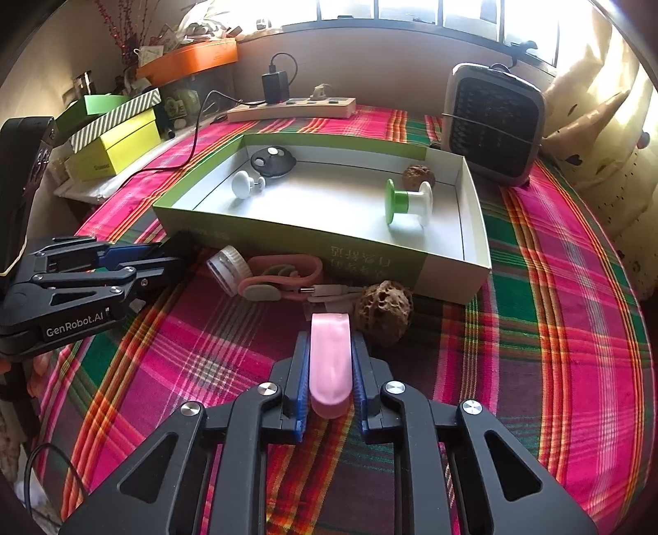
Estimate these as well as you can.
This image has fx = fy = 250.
Prompt: How far from the camera would you say the spot at (460, 104) is (millimetres)? Answer in JSON.
Response: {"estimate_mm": 192}

Prompt: Any idea how far the spot at (123, 264) is from the pink oblong case at (330, 362) (millimetres)? Answer in JSON.
Response: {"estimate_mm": 134}

Prompt: Where along the depth axis is the spot at (379, 387), counting from the camera (millimetres)? Answer in JSON.
Response: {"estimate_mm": 79}

Prompt: I'd like the distance from the camera to the pink oblong case at (330, 362). Give it in millimetres. Answer in JSON.
Response: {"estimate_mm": 99}

Prompt: Please compare the spot at (375, 270) and the spot at (348, 217) and say which is nearer to the camera. Answer in JSON.
Response: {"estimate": "spot at (375, 270)"}

Prompt: what's the real distance the spot at (375, 270) to the spot at (460, 104)
Give it in millimetres. Answer in JSON.
Response: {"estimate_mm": 216}

Prompt: Pick the farther one: the spot at (300, 367) or the spot at (263, 313). Answer in JSON.
Response: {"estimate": "spot at (263, 313)"}

Prompt: How far away from the viewer does the spot at (123, 264) sit (millimetres)? Answer in JSON.
Response: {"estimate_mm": 118}

